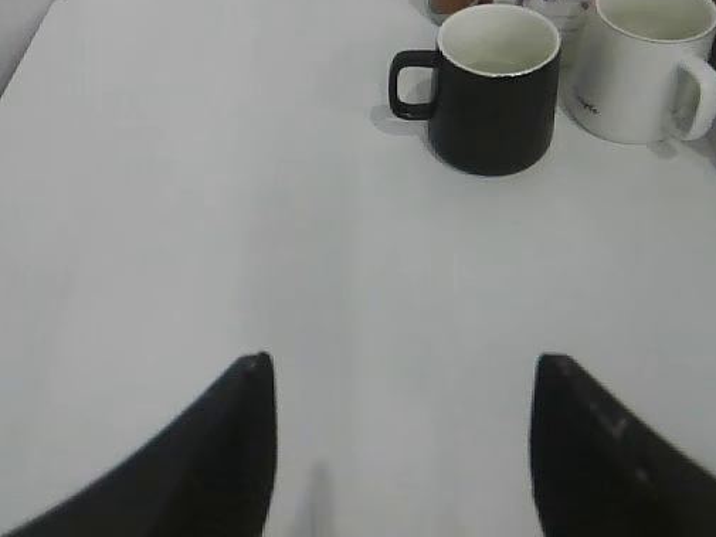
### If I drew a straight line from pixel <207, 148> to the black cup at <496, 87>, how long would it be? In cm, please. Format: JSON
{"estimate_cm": 21.7}

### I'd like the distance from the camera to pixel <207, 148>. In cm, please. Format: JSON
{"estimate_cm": 51.4}

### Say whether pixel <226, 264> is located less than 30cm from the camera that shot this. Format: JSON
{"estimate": false}

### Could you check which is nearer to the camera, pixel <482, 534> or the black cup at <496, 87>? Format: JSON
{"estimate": "pixel <482, 534>"}

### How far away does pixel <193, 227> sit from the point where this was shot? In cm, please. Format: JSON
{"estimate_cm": 46.4}

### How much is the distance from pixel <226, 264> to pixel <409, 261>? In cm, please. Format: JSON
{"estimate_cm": 11.5}

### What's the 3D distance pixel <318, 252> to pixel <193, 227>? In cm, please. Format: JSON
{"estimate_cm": 8.7}

